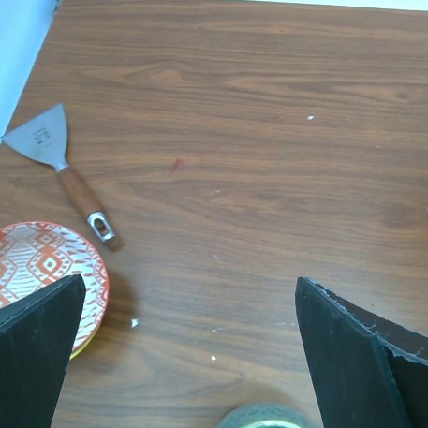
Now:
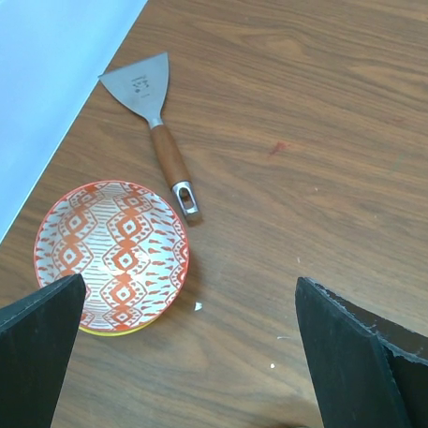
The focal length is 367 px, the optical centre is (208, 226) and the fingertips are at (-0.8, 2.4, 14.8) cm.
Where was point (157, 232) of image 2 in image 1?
[77, 262]
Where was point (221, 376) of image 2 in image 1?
[169, 381]
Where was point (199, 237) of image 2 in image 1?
[123, 259]
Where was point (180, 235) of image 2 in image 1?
[95, 258]
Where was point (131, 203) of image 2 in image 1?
[45, 241]
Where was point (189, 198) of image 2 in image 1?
[105, 226]
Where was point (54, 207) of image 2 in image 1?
out of view
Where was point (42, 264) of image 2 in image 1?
out of view
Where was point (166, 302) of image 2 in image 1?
[95, 323]
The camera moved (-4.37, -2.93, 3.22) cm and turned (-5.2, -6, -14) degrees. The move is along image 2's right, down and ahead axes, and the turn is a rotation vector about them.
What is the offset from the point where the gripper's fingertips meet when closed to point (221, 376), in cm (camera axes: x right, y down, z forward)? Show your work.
In image 1: (169, 381)
Lens distortion: small
Without the rotation = (169, 381) rotated by (5.2, 6, 14) degrees = (177, 333)
Disparity in x = 177 - 221 = -44 px
Pixels from centre = 177 - 208 = -31 px
Depth = (focal length * move right - pixels from centre * move ahead) / disparity = (367 * (-4.37) - (-31) * 3.22) / (-44) = (-1603.79 - (-99.82)) / (-44) = -1503.97 / (-44) = 34.2 cm
Right of the camera ≈ 1.2 cm
Down from the camera ≈ 14.1 cm
Offset = (right, down, depth) - fingertips = (1.2, 14.1, 34.2) - (-0.8, 2.4, 14.8) = (2.0, 11.7, 19.4) cm
Would closing now pinch that exact spot? no
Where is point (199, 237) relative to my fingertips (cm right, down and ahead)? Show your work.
In image 1: (123, 259)
Lens distortion: small
Without the rotation = (123, 259) rotated by (5.2, 6, 14) degrees = (161, 209)
Disparity in x = 161 - 199 = -38 px
Pixels from centre = 161 - 208 = -47 px
Depth = (focal length * move right - pixels from centre * move ahead) / disparity = (367 * (-4.37) - (-47) * 3.22) / (-38) = (-1603.79 - (-151.34)) / (-38) = -1452.45 / (-38) = 38.2 cm
Right of the camera = (x - centre x) * depth / focal length = (199 - 208) * 38.2 / 367 = -0.9 cm
Down from the camera = (y - centre y) * depth / focal length = (237 - 226) * 38.2 / 367 = 1.1 cm
Offset = (right, down, depth) - fingertips = (-0.9, 1.1, 38.2) - (-0.8, 2.4, 14.8) = (-0.1, -1.3, 23.4) cm
Would closing now pinch that exact spot? no
